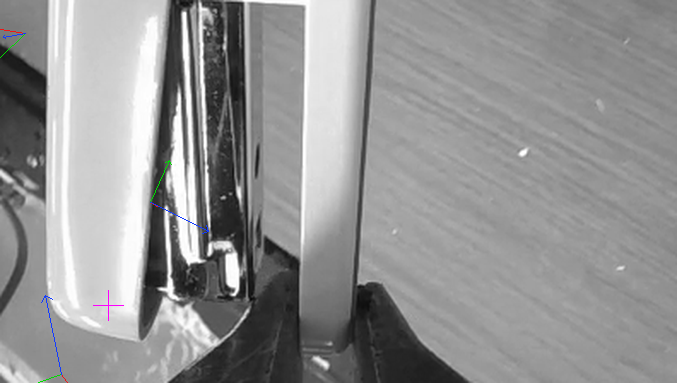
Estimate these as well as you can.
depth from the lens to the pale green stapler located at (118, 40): approx. 9.8 centimeters
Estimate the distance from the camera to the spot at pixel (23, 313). approx. 71.2 centimeters
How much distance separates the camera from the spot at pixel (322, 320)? approx. 11.9 centimeters
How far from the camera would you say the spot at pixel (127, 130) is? approx. 10.5 centimeters
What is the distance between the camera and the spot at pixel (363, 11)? approx. 9.6 centimeters
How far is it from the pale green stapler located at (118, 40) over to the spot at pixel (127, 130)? approx. 1.3 centimeters
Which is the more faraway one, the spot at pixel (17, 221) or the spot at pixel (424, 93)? the spot at pixel (17, 221)
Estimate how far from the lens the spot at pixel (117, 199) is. approx. 11.0 centimeters
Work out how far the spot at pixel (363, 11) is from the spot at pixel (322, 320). approx. 5.0 centimeters
